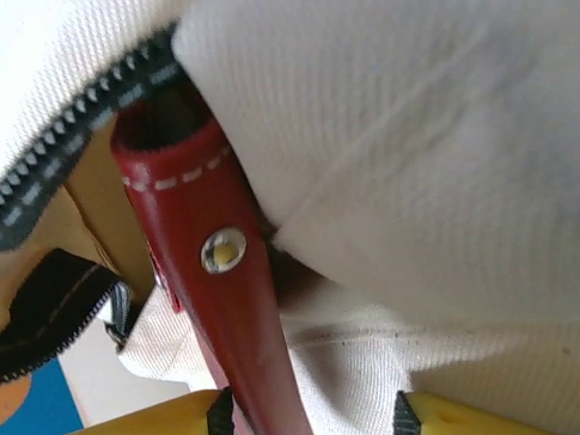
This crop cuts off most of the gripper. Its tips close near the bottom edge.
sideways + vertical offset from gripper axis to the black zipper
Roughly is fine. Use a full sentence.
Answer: Move 57 mm left and 11 mm up to align with the black zipper.
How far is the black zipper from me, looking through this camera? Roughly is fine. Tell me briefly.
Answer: It's roughly 95 mm from the lens.
